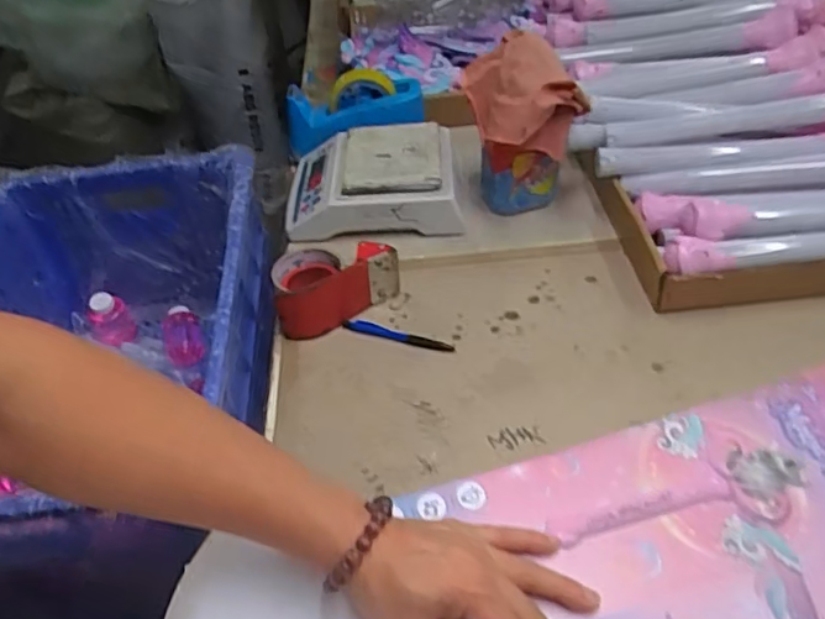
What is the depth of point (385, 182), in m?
0.879
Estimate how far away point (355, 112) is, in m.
0.927
